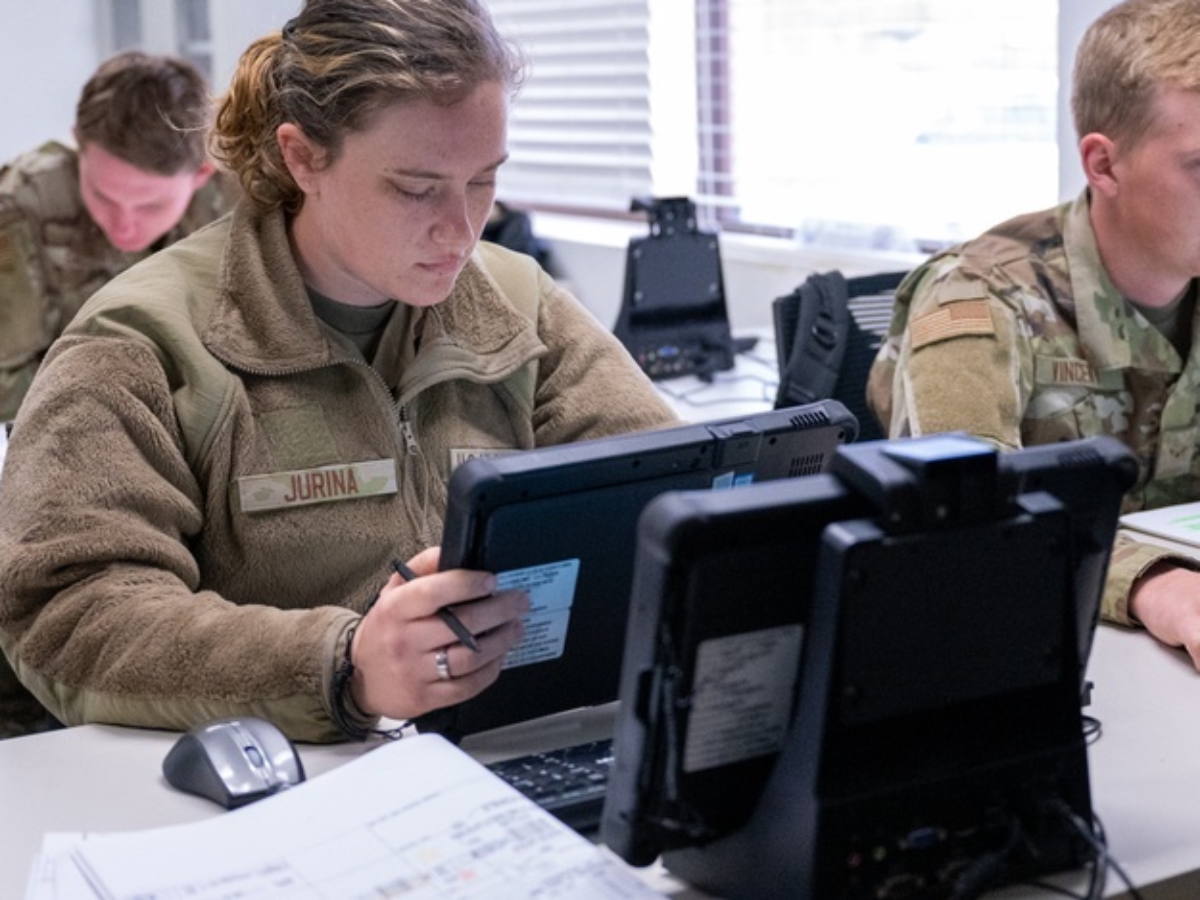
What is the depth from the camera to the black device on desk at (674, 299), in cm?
316.4
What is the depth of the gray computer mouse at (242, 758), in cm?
120.2
